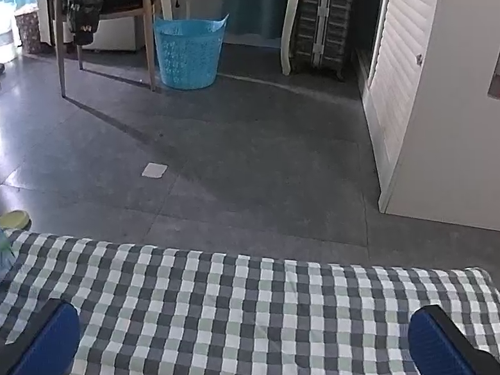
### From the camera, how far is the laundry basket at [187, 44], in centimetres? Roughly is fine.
about 170 centimetres

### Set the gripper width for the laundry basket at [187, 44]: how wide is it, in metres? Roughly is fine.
about 0.30 metres

